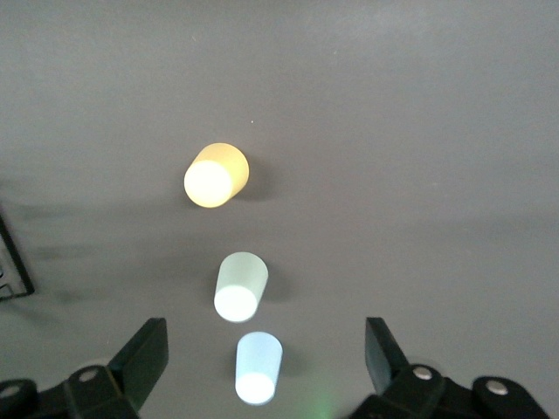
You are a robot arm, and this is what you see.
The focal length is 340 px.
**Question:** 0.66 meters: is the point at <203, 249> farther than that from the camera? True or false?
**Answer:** False.

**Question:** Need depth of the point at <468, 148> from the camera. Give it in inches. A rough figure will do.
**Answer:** About 18 inches from the camera.

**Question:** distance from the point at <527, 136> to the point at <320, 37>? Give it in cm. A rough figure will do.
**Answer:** Just about 31 centimeters.

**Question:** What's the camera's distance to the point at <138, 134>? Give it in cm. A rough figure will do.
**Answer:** It's about 46 centimeters away.

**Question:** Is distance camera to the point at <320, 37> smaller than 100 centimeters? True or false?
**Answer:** True.

